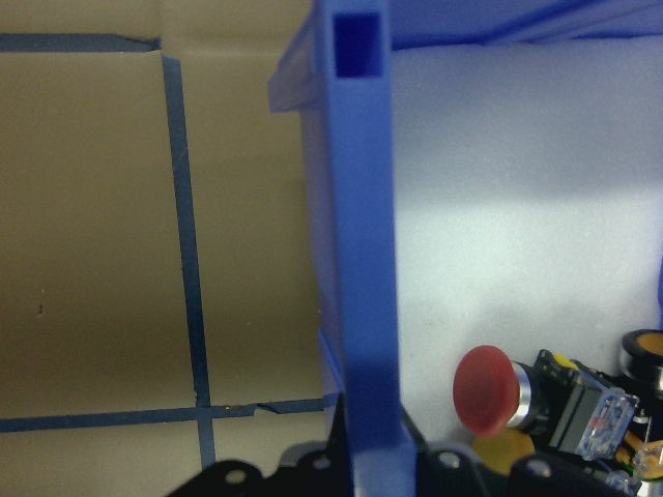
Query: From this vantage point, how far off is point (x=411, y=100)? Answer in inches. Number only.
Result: 10.1
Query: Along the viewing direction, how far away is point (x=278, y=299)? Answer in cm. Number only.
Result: 32.1
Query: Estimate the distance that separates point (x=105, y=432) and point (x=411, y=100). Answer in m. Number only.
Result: 0.295
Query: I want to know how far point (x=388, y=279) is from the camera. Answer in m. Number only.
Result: 0.100
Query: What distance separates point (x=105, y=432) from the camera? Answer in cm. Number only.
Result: 32.8
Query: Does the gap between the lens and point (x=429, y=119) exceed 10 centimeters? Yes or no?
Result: Yes
